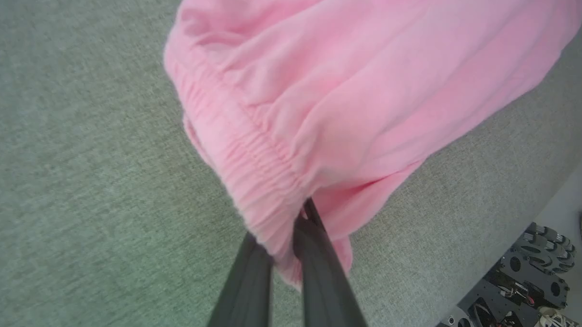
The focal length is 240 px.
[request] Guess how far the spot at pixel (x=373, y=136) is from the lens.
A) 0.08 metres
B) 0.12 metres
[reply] B
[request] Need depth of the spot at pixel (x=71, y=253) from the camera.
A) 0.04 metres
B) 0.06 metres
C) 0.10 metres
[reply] C
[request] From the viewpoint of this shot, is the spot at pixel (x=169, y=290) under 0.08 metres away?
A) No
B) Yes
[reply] A
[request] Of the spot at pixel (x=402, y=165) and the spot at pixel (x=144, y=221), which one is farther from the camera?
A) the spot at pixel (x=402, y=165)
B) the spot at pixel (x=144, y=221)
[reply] A
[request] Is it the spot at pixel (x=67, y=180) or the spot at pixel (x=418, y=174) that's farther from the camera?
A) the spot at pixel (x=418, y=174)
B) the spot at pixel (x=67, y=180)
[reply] A
